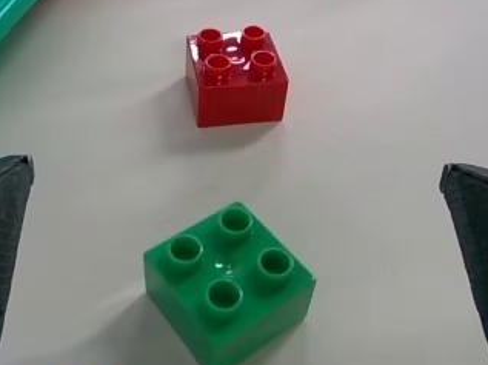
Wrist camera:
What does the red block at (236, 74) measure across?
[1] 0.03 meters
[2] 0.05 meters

1

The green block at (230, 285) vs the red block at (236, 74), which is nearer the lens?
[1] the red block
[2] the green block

2

